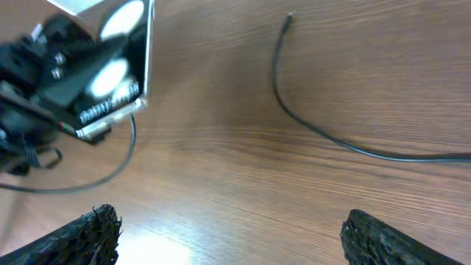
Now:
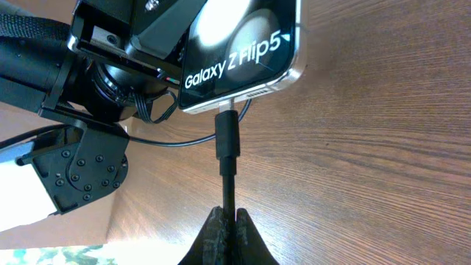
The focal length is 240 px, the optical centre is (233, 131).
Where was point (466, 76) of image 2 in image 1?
[303, 93]
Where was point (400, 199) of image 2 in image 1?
[268, 174]
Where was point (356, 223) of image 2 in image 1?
[242, 195]
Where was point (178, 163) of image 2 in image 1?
[96, 164]
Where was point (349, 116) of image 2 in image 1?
[240, 118]
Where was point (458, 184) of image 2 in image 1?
[297, 160]
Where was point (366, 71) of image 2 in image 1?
[252, 86]
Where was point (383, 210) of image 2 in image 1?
[258, 183]
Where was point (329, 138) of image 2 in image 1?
[226, 134]
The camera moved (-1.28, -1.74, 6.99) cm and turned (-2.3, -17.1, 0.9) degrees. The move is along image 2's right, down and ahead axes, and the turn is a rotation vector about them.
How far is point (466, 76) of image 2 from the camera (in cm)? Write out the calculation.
In image 1: (303, 93)
Lens distortion: small
Corrected for the turn = (303, 93) rotated by (2.3, 17.1, -0.9) degrees = (391, 75)
Shift in x = 391 - 466 = -75 px
Pixels from centre = 391 - 233 = 158 px
Depth = (focal length × move right - pixels from centre × move ahead) / shift = (240 × (-1.28) - 158 × 6.99) / (-75) = (-307.2 - 1104.42) / (-75) = -1411.62 / (-75) = 18.8 cm
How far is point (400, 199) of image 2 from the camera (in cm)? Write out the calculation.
In image 1: (268, 174)
Lens distortion: small
Corrected for the turn = (268, 174) rotated by (2.3, 17.1, -0.9) degrees = (347, 166)
Shift in x = 347 - 400 = -53 px
Pixels from centre = 347 - 233 = 114 px
Depth = (focal length × move right - pixels from centre × move ahead) / shift = (240 × (-1.28) - 114 × 6.99) / (-53) = (-307.2 - 796.86) / (-53) = -1104.06 / (-53) = 20.8 cm
